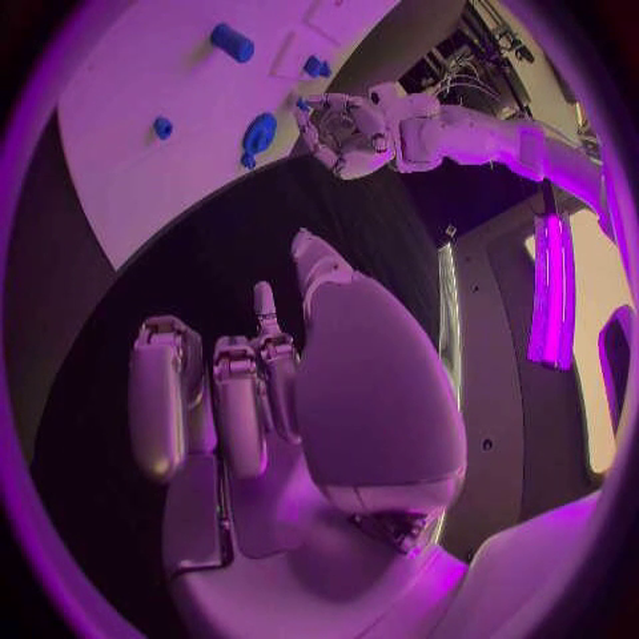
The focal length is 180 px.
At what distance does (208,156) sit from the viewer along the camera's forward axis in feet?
0.551

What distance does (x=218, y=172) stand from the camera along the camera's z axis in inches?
8.27

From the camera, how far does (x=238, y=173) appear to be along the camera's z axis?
257mm

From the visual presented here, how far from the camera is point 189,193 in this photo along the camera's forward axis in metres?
0.187

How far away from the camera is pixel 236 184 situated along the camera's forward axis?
0.274 metres

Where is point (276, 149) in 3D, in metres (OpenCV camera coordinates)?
(-0.077, -0.272, 0.291)

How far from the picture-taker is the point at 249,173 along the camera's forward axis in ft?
0.938

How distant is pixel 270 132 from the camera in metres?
0.210

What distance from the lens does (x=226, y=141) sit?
0.175m

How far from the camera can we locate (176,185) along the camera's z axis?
6.11 inches
